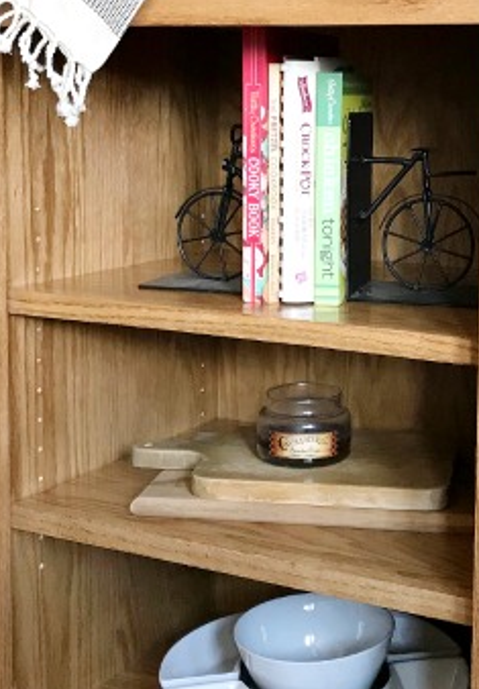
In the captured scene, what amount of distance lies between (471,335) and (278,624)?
478 millimetres

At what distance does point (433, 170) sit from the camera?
4.47 ft

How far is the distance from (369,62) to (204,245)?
0.28 m

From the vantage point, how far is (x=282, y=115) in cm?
117

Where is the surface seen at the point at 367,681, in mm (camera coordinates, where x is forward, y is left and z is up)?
(1276, -125, -326)

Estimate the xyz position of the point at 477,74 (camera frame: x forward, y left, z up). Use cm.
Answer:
(132, -25, 28)

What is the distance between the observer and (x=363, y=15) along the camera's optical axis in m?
0.98

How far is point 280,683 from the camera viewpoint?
4.15ft

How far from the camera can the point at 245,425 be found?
152 centimetres

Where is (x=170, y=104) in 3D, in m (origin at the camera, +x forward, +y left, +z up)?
(1.44, 0.08, 0.27)

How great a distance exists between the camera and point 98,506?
1.27 meters

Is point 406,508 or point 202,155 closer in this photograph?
point 406,508

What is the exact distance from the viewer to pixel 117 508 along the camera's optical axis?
1.27 m

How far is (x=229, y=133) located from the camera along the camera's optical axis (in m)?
1.49

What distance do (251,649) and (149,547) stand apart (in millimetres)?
198

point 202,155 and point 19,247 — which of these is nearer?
point 19,247

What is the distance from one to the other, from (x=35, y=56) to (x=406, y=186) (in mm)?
465

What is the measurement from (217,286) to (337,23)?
0.35 m

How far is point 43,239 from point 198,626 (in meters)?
0.53

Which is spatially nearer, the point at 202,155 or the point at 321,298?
the point at 321,298

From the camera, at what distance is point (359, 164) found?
119cm
